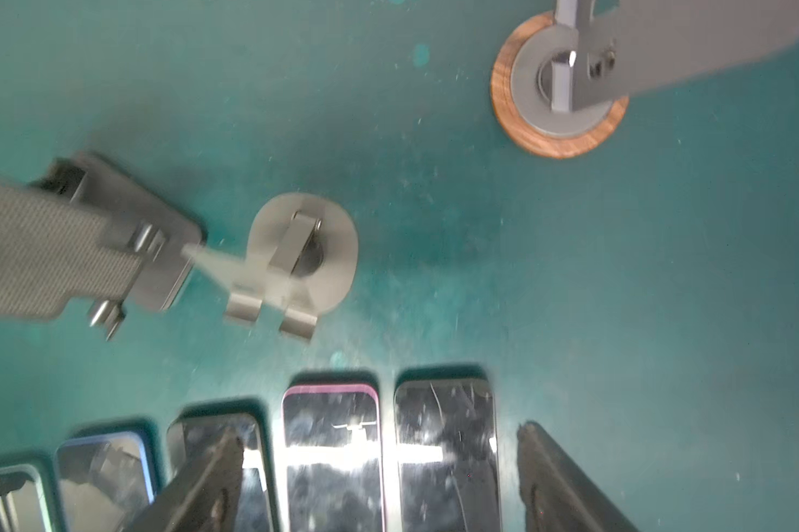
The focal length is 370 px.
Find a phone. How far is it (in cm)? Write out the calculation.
Location: (334, 445)
Endpoints: (287, 468), (380, 462)
Size in pixels = sqrt((380 - 287)^2 + (468 - 462)^2) = 93 px
Real size: about 7.0 cm
Depth = focal length * real size / size in pixels = 370 * 7.0 / 93 = 27.8 cm
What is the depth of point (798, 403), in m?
0.254
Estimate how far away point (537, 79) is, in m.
0.248
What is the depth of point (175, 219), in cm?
27.7
